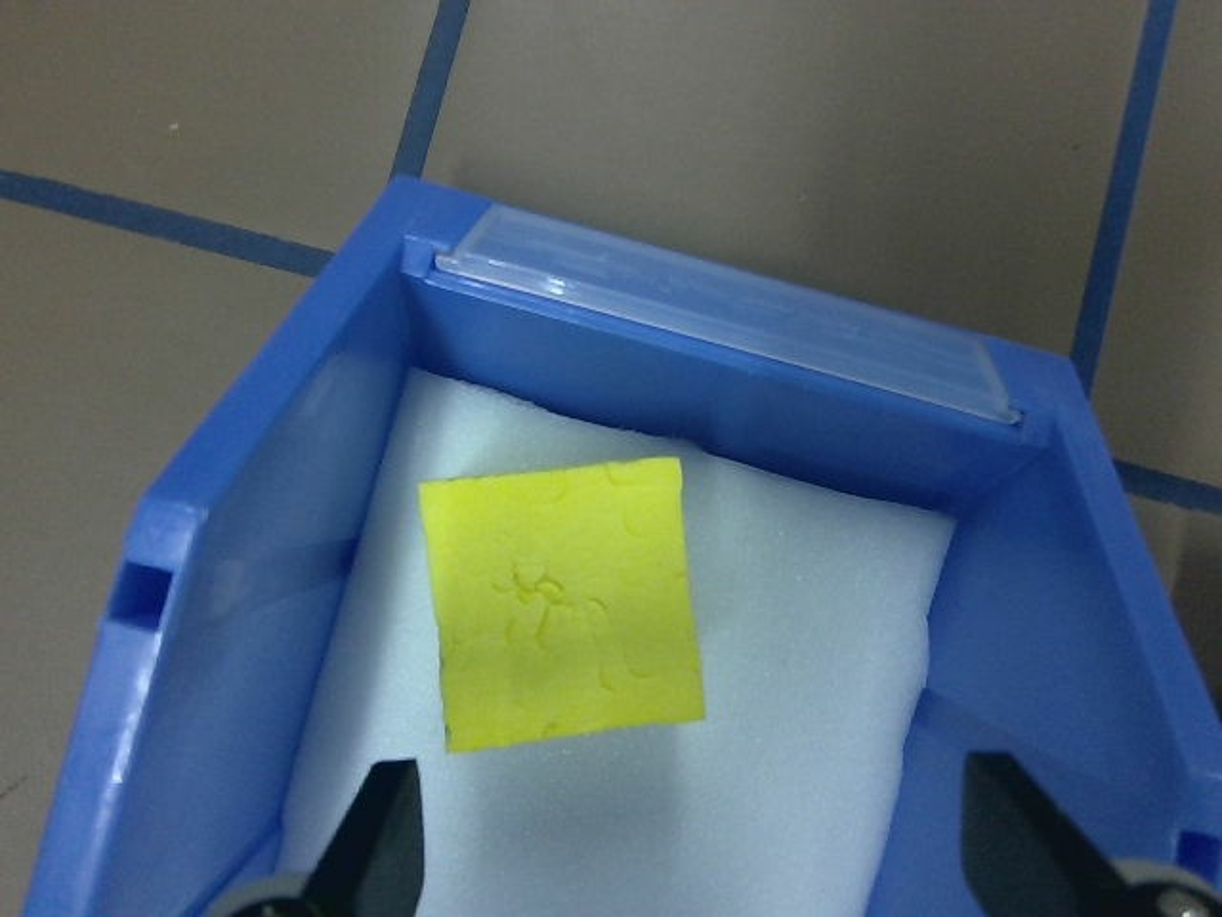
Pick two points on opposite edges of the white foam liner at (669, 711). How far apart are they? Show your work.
Physical size: about 16.8 cm
Edge pixels: (341, 620), (900, 775)
Apparent size = sqrt((900 - 341)^2 + (775 - 620)^2) = 580 px
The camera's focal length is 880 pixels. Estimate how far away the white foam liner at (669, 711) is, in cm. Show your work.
Distance from the camera = focal length * physical size / apparent size = 880 * 16.8 / 580 = 25.5 cm
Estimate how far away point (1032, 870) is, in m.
0.116
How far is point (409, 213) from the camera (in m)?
0.230
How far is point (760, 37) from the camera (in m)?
0.299
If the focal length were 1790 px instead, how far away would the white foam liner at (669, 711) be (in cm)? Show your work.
Distance from the camera = focal length * physical size / apparent size = 1790 * 16.8 / 580 = 51.8 cm
